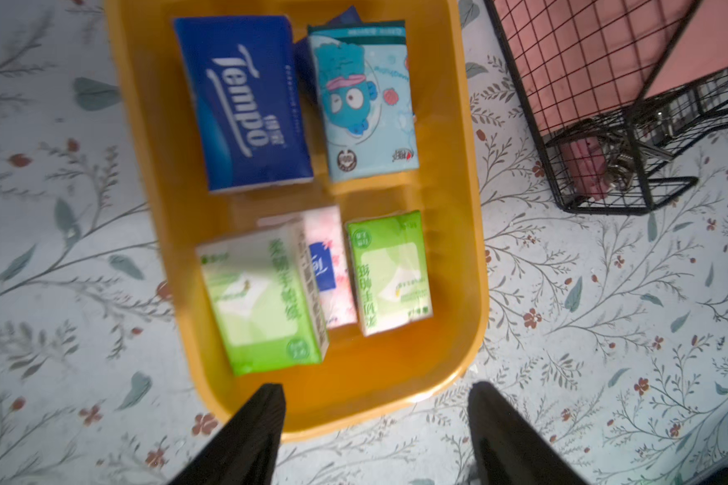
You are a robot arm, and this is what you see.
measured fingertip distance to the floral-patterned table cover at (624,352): 0.323 m
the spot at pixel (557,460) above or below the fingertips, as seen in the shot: Below
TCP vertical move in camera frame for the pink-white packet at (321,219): Up
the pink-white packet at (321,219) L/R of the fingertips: Left
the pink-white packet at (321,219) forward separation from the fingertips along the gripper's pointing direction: 0.094 m
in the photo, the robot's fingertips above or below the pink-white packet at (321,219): Below
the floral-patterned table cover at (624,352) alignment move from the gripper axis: Right 0.257 m, down 0.135 m
